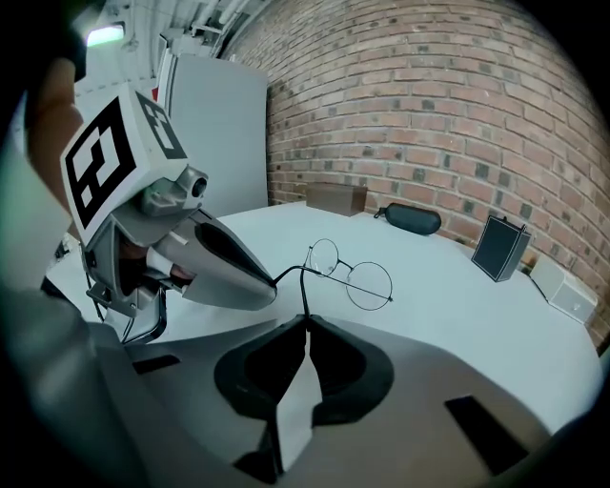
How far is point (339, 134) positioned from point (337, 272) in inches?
21.94

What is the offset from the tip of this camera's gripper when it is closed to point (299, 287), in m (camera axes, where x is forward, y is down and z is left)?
(0.088, 0.007, 0.005)

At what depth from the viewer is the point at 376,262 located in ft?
0.798

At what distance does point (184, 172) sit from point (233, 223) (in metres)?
0.348

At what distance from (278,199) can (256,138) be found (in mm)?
382

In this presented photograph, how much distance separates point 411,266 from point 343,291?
5.86 inches

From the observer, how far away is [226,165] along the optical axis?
0.600 m

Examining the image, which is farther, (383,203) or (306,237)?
(383,203)

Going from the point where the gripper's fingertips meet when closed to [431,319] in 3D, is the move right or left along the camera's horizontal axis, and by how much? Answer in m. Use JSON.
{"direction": "right", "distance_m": 0.160}

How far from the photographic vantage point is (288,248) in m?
0.286

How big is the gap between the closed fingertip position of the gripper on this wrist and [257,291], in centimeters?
3.7

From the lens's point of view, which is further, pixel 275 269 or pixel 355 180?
pixel 355 180

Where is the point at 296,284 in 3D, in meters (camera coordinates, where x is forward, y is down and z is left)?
(0.200, 0.057, 0.016)

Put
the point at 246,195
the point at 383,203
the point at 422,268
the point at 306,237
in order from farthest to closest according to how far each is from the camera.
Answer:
the point at 246,195
the point at 383,203
the point at 306,237
the point at 422,268

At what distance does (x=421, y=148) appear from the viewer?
32.6cm

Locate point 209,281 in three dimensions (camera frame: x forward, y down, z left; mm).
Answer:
(81, 24, 64)

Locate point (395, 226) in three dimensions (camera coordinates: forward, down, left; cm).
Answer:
(40.0, -5.5, -26.6)

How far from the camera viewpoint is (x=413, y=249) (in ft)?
0.936

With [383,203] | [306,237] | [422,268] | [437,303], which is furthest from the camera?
[383,203]

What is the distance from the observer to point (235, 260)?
0.138 meters

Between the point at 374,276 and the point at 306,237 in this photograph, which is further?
the point at 306,237

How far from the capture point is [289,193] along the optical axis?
80.7cm

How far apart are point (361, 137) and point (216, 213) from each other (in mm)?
741

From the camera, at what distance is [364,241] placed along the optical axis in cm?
31.3

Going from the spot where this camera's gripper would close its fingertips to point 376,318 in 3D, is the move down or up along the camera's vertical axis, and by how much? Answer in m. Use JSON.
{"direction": "down", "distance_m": 0.034}

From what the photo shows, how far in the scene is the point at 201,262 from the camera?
78 mm

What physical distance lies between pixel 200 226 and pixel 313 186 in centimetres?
47.2
